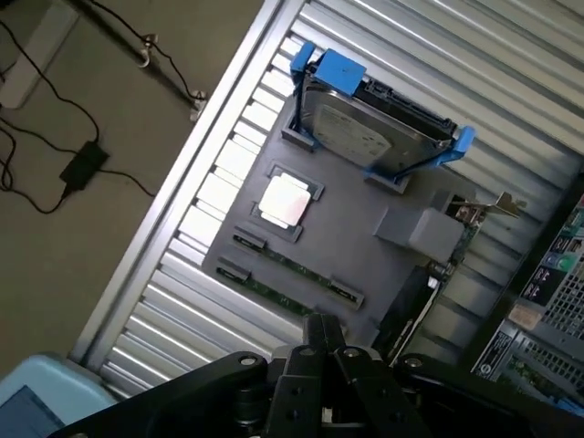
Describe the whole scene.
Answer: A dark grey tray holding computer parts, including a drive with blue plastic pieces, a square processor chip and two memory sticks, sits on a ridged metal surface. A black gripper reaches in from the bottom edge, and more electronic hardware is partly visible at the right. Black cables lie on the floor at the left, with a pale blue device in the lower left corner.
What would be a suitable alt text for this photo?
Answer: Computer parts held in a dark grey tray on a ridged metal surface, seen from above a black gripper.
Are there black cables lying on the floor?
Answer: Yes, black cables run across the floor at the left.
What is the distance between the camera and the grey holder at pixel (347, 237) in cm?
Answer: 36.8 cm
